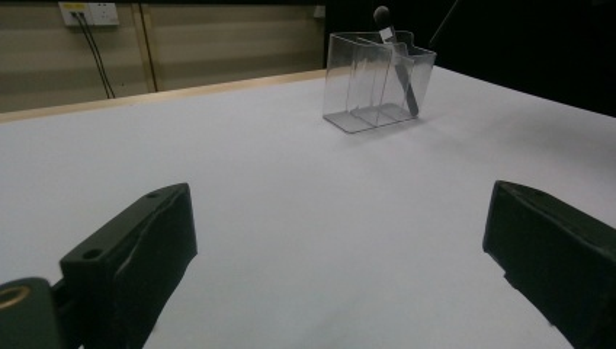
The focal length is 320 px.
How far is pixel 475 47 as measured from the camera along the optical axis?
948 mm

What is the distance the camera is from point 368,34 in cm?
38.3

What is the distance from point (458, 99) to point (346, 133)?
24.9 cm

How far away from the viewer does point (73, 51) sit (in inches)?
44.90

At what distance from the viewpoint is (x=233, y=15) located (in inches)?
55.84

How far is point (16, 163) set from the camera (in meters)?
0.27

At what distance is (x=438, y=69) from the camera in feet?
2.17

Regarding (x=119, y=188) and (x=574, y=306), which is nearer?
(x=574, y=306)

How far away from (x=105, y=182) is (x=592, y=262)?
297 mm

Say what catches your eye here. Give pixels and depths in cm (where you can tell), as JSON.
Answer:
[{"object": "clear divided plastic container", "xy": [363, 87]}, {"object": "slim dark brush", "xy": [401, 71], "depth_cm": 35.9}]

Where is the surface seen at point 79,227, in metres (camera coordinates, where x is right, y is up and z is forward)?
(-0.157, -0.037, 0.215)

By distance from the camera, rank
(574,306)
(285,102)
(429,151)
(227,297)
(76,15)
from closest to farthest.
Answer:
(574,306), (227,297), (429,151), (285,102), (76,15)

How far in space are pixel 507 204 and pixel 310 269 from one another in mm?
139

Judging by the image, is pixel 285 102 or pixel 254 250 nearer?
pixel 254 250

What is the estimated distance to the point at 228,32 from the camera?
1.45 metres

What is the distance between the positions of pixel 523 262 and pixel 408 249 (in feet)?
0.49

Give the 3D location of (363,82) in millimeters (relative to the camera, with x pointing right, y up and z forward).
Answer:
(61, 99, 337)

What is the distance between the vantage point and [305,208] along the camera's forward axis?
0.827ft
